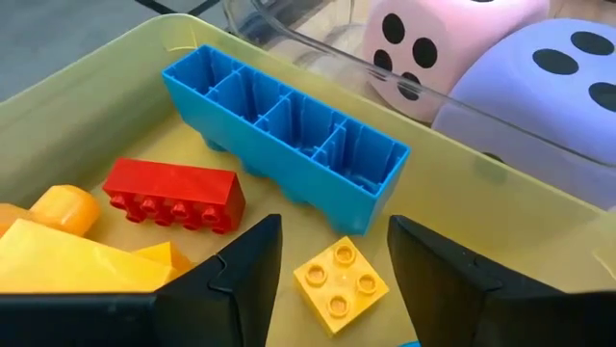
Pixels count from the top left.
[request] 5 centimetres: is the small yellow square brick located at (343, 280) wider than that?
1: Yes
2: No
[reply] 2: No
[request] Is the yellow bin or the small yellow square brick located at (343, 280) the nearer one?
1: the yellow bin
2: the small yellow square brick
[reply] 2: the small yellow square brick
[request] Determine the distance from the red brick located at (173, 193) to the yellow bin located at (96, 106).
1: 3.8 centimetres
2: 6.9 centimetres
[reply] 2: 6.9 centimetres
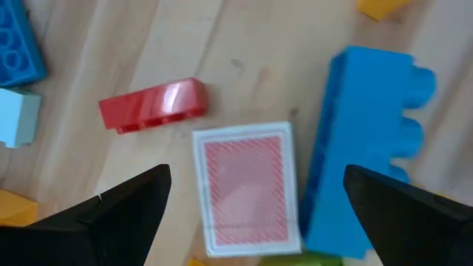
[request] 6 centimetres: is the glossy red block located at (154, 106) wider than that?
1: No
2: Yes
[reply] 1: No
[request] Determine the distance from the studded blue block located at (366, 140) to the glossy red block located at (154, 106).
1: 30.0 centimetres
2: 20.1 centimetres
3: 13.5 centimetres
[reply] 3: 13.5 centimetres
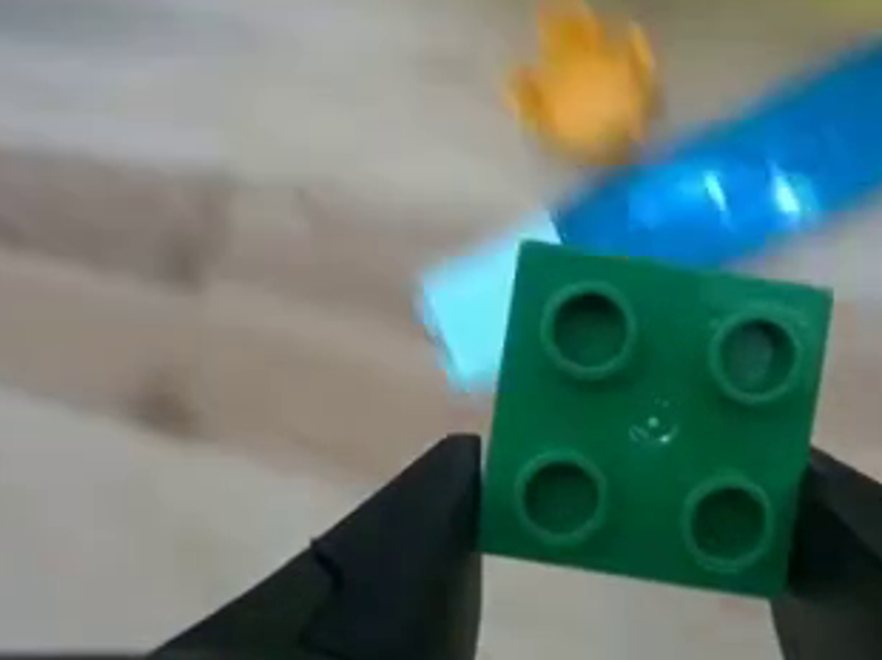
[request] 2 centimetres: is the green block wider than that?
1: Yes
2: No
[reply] 1: Yes
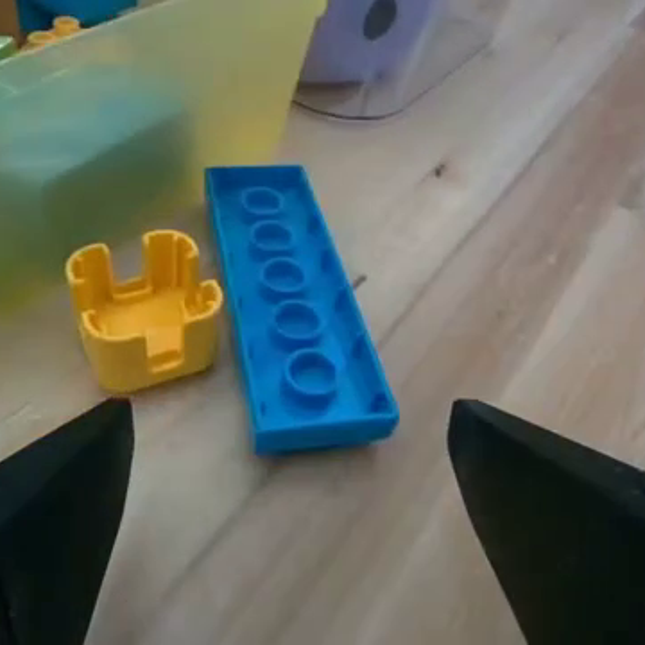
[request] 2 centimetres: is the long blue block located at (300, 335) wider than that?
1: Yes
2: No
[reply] 1: Yes
